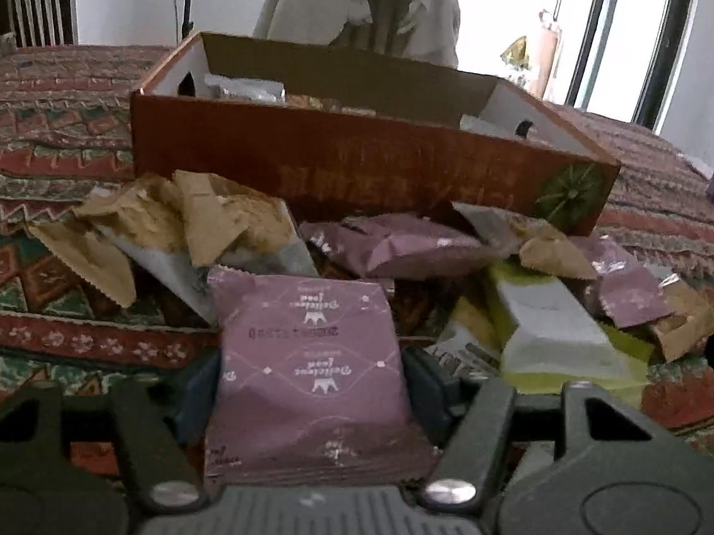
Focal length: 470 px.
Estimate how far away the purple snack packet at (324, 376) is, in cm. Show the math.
Physical size ≈ 5.4 cm
Endpoints: (219, 377), (403, 376)
Apparent size = √((403 − 219)² + (377 − 376)²) = 184 px
Distance = focal length × physical size ÷ apparent size = 470 × 5.4 ÷ 184 = 13.8 cm
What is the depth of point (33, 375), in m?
0.164
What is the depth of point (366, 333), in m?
0.151
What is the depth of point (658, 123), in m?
2.344
